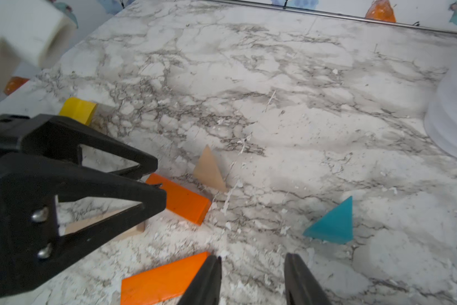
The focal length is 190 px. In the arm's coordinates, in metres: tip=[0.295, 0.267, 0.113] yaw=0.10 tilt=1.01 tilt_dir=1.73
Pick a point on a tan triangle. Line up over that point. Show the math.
Tan triangle: pixel (206, 172)
Where the gripper would land: (258, 275)
Gap right in the picture: about -0.056 m
Gap up in the picture: about 0.094 m
Picture right, in the arm's axes = (cos(yaw), sin(yaw)) = (cos(0.10), sin(0.10)) = (0.995, 0.100)
Picture up, in the arm's axes = (-sin(yaw), cos(yaw)) = (-0.100, 0.995)
Move = gap right * picture right + gap up * picture up = -0.056 * (0.995, 0.100) + 0.094 * (-0.100, 0.995) = (-0.065, 0.088) m
New position = tip + move = (0.295, 0.267) + (-0.065, 0.088) = (0.230, 0.355) m
Distance to move = sqrt((-0.065)^2 + 0.088^2) = 0.109 m
Lined up to begin with (within 0.02 m)? 0.109 >= 0.02, so no
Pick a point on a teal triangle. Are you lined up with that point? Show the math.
Teal triangle: pixel (340, 229)
Where the gripper would land: (258, 275)
Gap right in the picture: about 0.076 m
Gap up in the picture: about 0.033 m
Picture right, in the arm's axes = (cos(yaw), sin(yaw)) = (cos(0.10), sin(0.10)) = (0.995, 0.100)
Picture up, in the arm's axes = (-sin(yaw), cos(yaw)) = (-0.100, 0.995)
Move = gap right * picture right + gap up * picture up = 0.076 * (0.995, 0.100) + 0.033 * (-0.100, 0.995) = (0.072, 0.040) m
New position = tip + move = (0.295, 0.267) + (0.072, 0.040) = (0.367, 0.307) m
Distance to move = sqrt(0.072^2 + 0.040^2) = 0.082 m
Lined up (within 0.02 m)? 0.082 >= 0.02, so no
